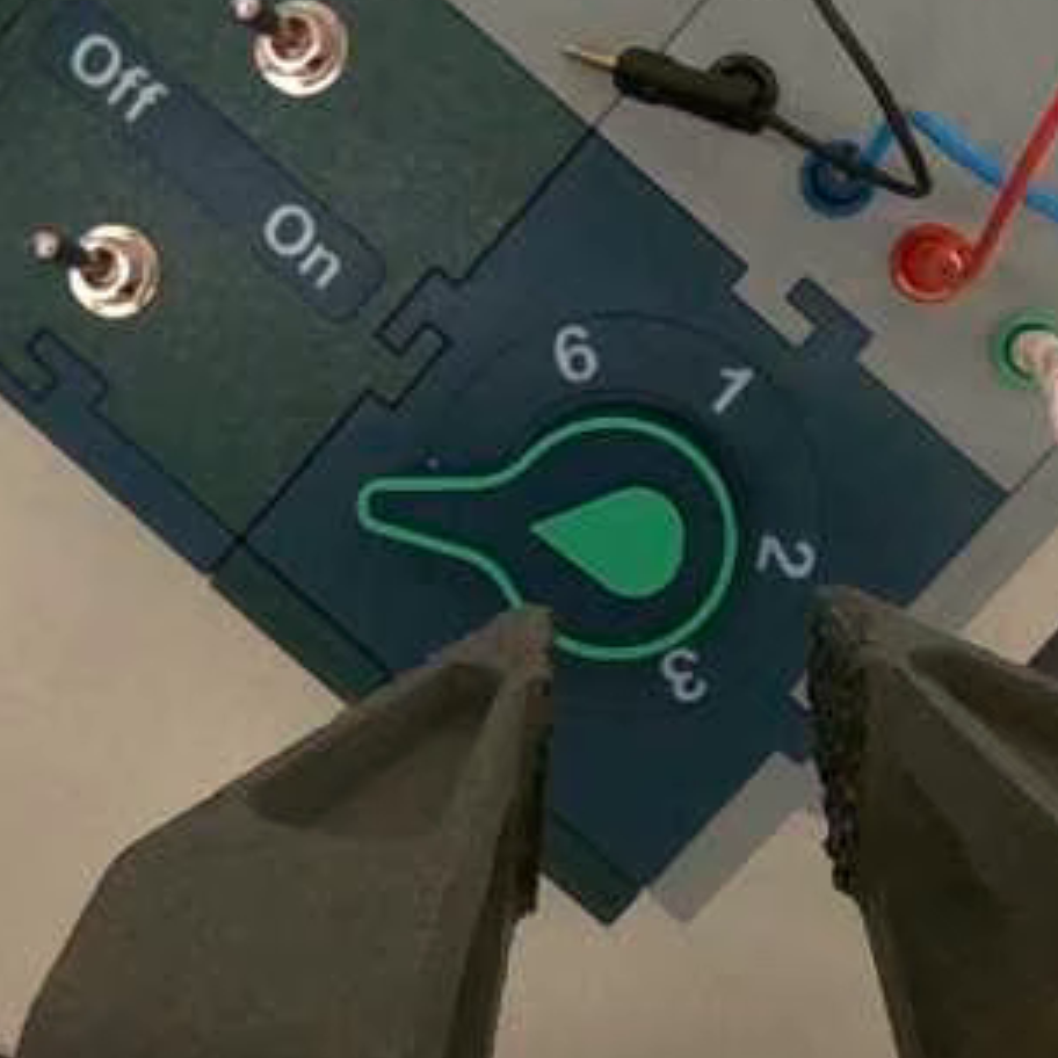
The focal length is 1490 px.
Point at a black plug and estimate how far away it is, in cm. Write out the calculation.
Position in the image: (725, 95)
Edge pixels: (598, 49), (774, 103)
Size in the image = sqrt((774 - 598)^2 + (103 - 49)^2) = 184 px
Physical size ≈ 3.3 cm
Distance from the camera = focal length * physical size / size in the image = 1490 * 3.3 / 184 = 26.7 cm
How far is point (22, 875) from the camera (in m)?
0.38
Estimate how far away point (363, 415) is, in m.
0.28
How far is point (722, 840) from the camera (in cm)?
27.8
